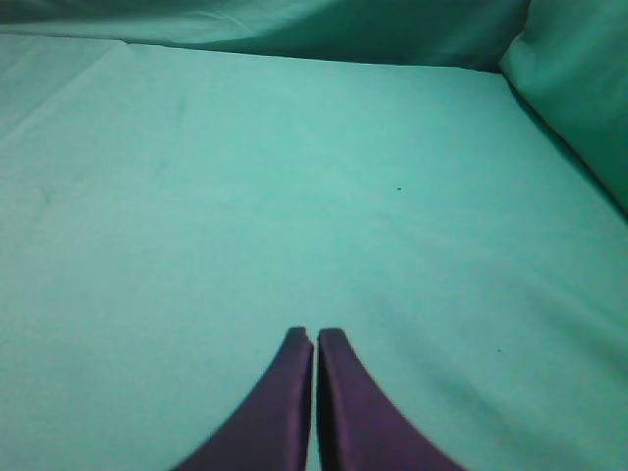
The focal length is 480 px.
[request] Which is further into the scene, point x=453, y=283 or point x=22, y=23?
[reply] point x=22, y=23
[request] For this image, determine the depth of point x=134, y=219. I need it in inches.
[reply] roughly 14.1 inches
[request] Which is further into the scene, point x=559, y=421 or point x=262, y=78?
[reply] point x=262, y=78
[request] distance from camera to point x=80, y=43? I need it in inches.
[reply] roughly 26.1 inches
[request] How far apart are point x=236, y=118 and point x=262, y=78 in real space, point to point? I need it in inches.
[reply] roughly 4.4 inches
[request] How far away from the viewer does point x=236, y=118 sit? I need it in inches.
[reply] roughly 19.9 inches
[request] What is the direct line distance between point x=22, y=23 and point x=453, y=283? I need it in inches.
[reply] roughly 28.4 inches
